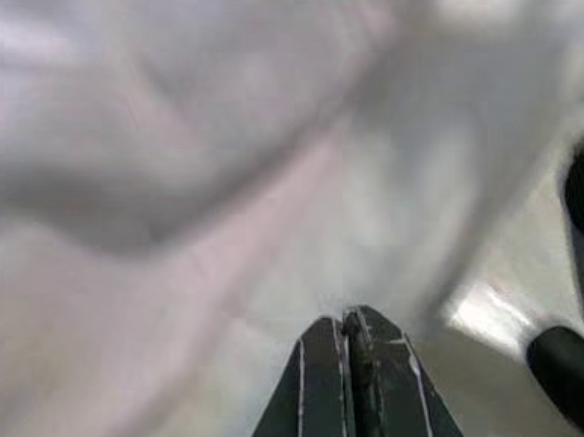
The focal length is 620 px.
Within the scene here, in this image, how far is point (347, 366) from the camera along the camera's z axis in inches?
3.36

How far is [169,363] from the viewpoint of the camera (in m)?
0.18

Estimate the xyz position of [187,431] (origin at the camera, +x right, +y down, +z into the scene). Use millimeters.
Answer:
(-34, 71, 199)

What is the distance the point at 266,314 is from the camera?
211 millimetres

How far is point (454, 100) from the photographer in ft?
0.83

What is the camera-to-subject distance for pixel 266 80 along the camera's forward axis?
15.8 centimetres

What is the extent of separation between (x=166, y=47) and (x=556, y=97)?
231mm

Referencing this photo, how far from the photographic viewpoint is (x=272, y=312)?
0.21 metres

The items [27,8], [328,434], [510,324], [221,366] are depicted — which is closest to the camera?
[328,434]

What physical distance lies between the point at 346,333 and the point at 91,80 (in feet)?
0.23

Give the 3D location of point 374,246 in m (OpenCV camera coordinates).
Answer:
(0.033, 0.011, 0.240)

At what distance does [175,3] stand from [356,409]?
0.09 meters

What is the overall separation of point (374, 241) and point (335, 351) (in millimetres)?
154

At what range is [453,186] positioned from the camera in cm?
26.6

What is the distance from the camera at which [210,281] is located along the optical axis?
0.18 m

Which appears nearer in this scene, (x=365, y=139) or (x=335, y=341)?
(x=335, y=341)

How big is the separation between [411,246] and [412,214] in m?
0.01

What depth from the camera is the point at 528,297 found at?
67.9 centimetres

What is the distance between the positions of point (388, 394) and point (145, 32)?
89 mm

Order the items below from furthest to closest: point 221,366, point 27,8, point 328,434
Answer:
point 221,366
point 27,8
point 328,434

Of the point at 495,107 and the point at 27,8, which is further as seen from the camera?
the point at 495,107

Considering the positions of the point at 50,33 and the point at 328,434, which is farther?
the point at 50,33

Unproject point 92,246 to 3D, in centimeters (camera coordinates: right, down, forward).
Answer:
(-4.4, 0.6, 13.5)
